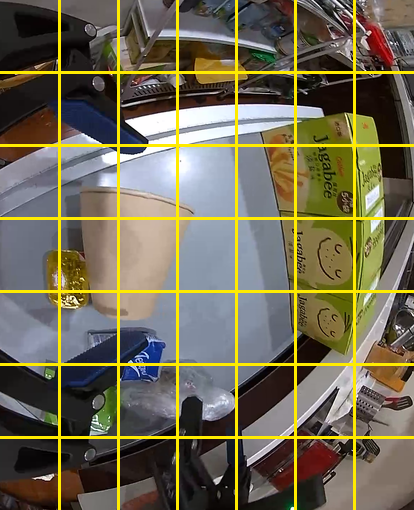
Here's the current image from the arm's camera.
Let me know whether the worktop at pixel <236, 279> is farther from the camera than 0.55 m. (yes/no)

no

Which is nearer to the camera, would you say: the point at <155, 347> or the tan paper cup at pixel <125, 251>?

the tan paper cup at pixel <125, 251>

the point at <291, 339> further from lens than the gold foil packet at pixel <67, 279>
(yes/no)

yes

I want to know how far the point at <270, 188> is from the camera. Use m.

0.253 m

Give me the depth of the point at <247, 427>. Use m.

0.224 m

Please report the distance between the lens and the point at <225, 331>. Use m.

0.268 m

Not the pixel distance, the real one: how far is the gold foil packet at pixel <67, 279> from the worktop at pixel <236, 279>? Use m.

0.180 m

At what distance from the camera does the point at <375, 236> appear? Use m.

0.200 m

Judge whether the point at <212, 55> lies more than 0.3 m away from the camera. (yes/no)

yes

